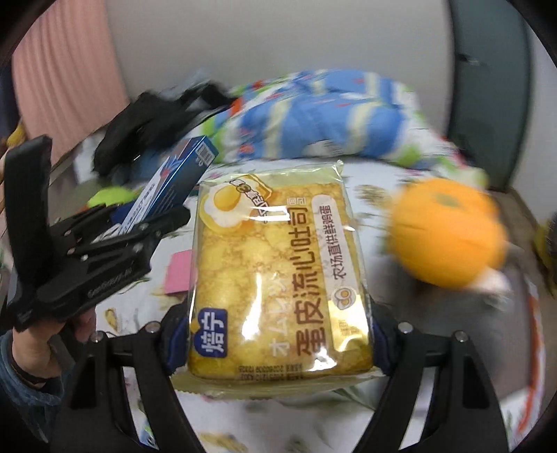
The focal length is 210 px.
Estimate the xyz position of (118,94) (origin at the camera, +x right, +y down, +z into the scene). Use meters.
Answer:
(-1.190, -0.984, 1.010)

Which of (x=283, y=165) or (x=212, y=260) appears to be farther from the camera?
(x=283, y=165)

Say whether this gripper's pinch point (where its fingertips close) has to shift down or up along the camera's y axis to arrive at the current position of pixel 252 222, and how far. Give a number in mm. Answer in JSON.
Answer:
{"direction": "up", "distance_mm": 40}

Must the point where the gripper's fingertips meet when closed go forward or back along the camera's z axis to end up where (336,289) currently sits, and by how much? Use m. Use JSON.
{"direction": "back", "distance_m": 0.036}

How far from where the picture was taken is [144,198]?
0.15 meters

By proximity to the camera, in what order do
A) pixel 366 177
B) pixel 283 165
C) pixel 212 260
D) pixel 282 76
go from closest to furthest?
pixel 212 260 < pixel 366 177 < pixel 283 165 < pixel 282 76

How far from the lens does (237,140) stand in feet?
2.10

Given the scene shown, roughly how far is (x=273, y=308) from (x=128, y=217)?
0.454 feet

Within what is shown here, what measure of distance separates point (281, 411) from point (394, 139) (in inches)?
24.73

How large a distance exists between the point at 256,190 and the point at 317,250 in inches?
2.08

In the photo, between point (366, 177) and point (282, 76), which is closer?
point (366, 177)

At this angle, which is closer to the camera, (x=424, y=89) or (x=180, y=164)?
(x=180, y=164)

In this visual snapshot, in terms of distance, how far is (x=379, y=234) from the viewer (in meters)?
0.39

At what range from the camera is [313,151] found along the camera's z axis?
1.897 ft

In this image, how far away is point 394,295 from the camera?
11.57 inches

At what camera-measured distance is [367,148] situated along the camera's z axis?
20.65 inches

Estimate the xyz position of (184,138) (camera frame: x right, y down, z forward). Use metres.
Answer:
(-0.348, -0.327, 0.677)

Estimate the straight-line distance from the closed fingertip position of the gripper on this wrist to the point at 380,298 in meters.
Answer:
0.24

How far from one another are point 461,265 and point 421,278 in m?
0.04

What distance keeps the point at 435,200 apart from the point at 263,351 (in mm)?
199

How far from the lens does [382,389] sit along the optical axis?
0.20m

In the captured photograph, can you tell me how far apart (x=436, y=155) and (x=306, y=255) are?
61.2cm

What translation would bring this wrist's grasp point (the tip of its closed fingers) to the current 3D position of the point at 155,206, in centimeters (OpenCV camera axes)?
(-9.7, -5.3, 1.6)

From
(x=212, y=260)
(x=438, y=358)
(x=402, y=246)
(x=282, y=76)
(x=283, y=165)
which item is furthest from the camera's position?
(x=282, y=76)

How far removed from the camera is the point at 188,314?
0.09 m

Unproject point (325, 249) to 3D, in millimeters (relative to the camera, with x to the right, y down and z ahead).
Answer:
(23, 11, 106)

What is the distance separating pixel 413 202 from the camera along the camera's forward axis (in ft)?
0.61
